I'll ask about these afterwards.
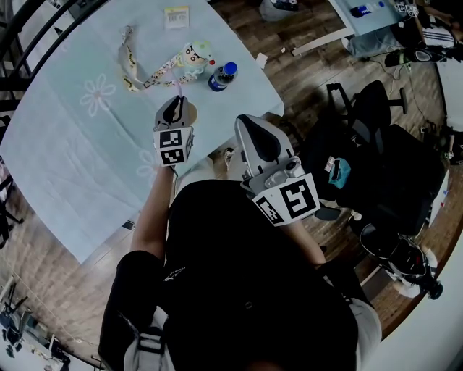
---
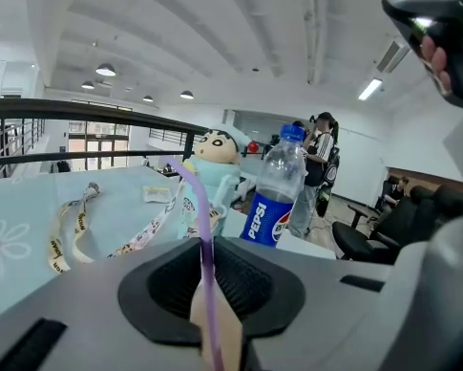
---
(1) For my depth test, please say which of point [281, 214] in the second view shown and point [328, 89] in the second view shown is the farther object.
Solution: point [328, 89] in the second view shown
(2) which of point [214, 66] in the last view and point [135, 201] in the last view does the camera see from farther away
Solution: point [214, 66] in the last view
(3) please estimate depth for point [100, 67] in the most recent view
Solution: 1.90 m
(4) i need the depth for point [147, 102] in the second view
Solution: 6.17 m
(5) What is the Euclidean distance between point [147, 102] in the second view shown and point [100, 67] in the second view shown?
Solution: 4.78 m
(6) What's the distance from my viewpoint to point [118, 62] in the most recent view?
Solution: 3.41 m
